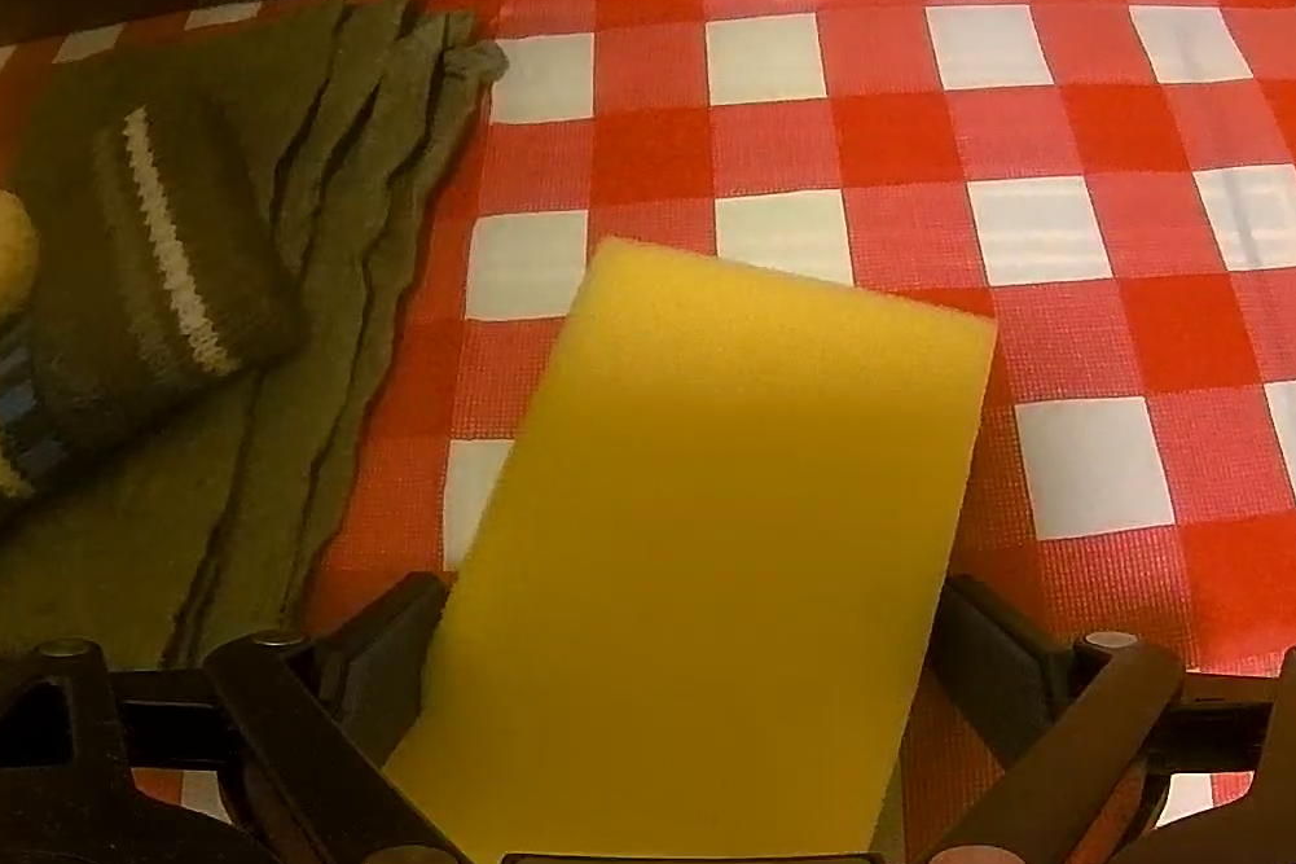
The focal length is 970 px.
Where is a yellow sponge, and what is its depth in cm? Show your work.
Location: (682, 635)
Edges: (478, 532), (924, 644)
Apparent span = √((924 − 478)² + (644 − 532)²) = 460 px
True span ≈ 6.1 cm
Distance = focal length × true span ÷ apparent span = 970 × 6.1 ÷ 460 = 12.9 cm
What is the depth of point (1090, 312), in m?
0.186
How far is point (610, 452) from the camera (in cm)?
13.4
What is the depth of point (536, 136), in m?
0.222
